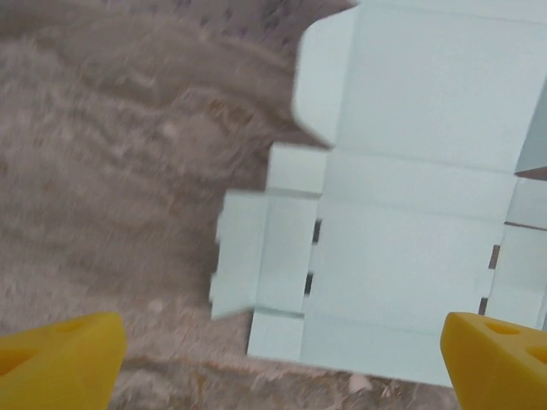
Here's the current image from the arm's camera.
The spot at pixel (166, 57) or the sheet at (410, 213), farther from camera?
The spot at pixel (166, 57) is the farther one.
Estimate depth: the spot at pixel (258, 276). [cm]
Looks like 26.3 cm.
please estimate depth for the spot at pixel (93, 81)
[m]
The spot at pixel (93, 81) sits about 0.328 m away.
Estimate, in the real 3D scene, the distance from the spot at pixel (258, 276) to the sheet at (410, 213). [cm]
12.7 cm
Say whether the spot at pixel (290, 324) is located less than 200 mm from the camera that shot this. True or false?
False
